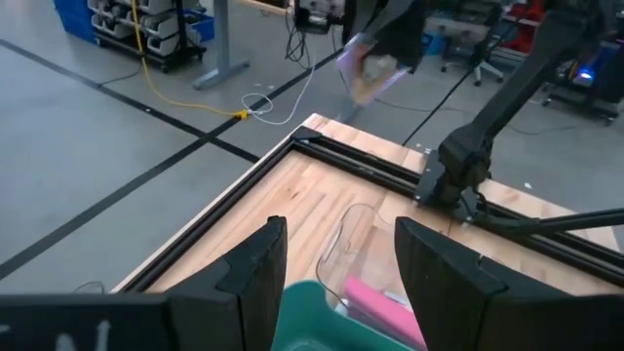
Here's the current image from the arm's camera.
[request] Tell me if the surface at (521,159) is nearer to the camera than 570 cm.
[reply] yes
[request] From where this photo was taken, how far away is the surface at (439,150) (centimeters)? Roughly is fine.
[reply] 62 cm
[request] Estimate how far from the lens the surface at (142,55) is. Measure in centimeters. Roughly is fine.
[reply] 269 cm
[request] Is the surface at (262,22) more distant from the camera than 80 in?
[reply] yes
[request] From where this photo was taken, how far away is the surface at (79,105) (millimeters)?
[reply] 2208 mm
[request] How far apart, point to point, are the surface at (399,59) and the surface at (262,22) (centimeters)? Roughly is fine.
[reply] 412 cm
